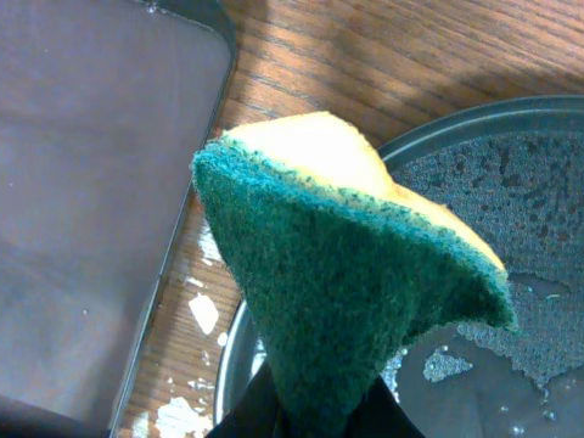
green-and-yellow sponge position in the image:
(338, 279)
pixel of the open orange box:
can't see any open orange box
